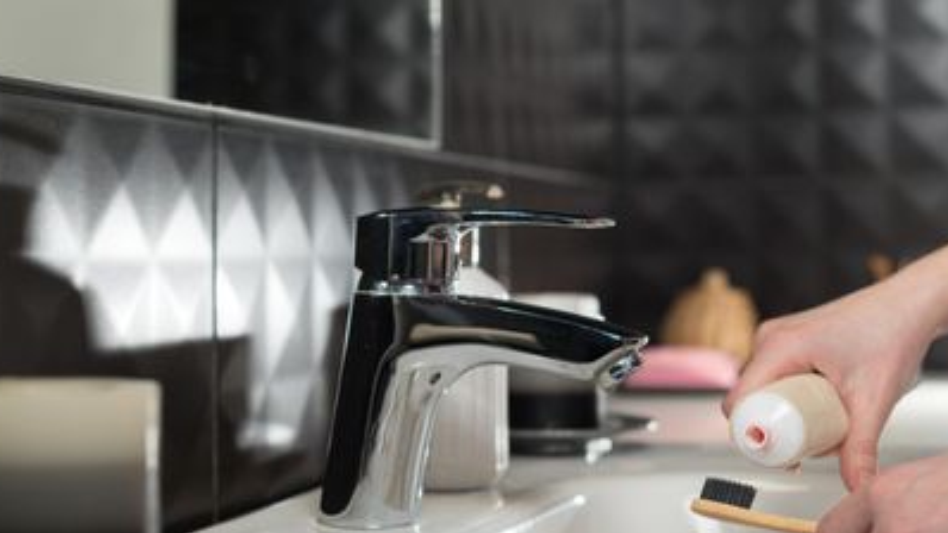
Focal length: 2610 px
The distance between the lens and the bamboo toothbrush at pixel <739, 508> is 43.2 in.
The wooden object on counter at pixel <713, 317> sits 86.5 in from the camera.
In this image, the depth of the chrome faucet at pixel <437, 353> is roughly 44.6 in.
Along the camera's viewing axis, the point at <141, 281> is 46.5 in out.
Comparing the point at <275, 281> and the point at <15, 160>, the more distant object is the point at <275, 281>.
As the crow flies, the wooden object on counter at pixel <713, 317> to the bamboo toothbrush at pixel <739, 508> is 43.6 in.
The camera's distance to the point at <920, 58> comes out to 92.2 in.
